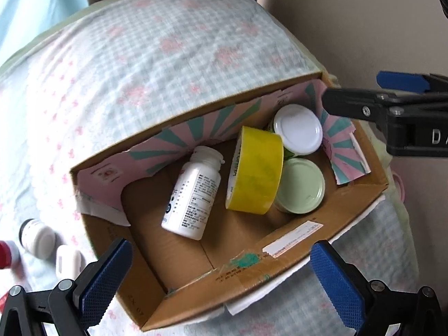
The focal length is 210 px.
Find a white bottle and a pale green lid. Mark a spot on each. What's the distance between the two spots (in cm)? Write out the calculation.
White bottle: pixel (192, 197), depth ≈ 23.0 cm
Pale green lid: pixel (301, 189), depth ≈ 24.0 cm
Offset in the image plane ≈ 12.7 cm
Depth offset = 24.0 - 23.0 = 1.0 cm
Straight-line distance = √(offset in the image plane² + depth offset²) = √(12.7² + 1.0²) = 12.7 cm
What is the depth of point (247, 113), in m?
0.23
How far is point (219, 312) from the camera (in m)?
0.17
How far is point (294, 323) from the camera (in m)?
0.24
